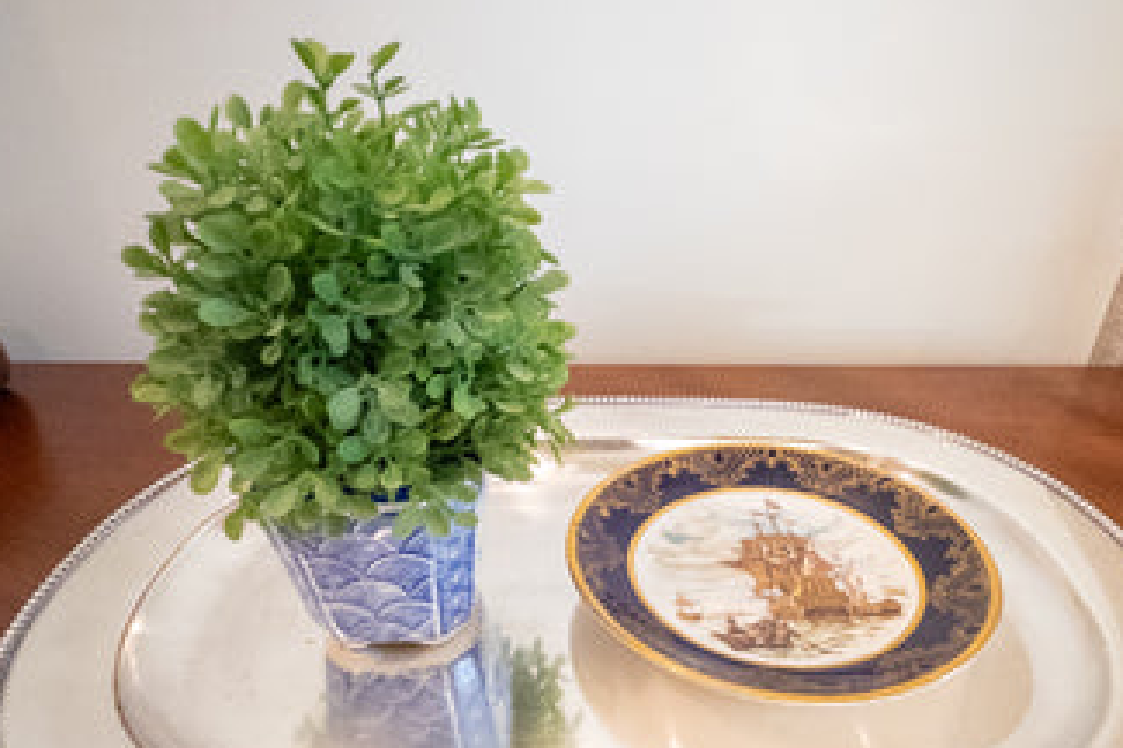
A gripper closing on the potted plant needs an opening of about 12 centimetres.
The estimate for the length of the decorative plate is 17 centimetres.
Physically, the potted plant is about 18 centimetres in length.
